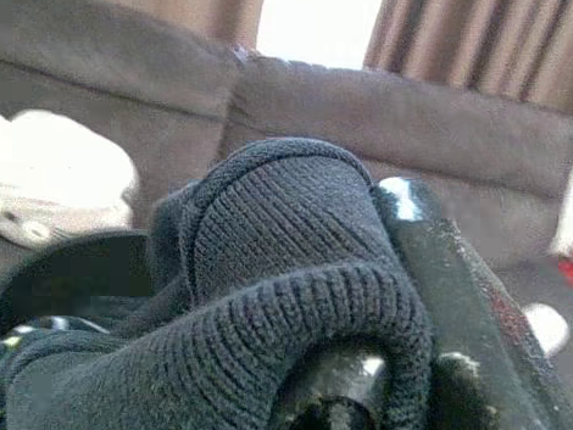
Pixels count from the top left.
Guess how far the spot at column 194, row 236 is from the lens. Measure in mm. 74 mm
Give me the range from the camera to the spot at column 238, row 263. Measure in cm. 7.0 cm
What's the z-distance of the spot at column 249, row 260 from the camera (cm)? 6.9 cm
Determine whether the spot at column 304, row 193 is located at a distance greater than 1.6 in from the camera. yes
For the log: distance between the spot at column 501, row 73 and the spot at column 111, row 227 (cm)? 109.0 cm
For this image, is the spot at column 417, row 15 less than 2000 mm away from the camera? yes
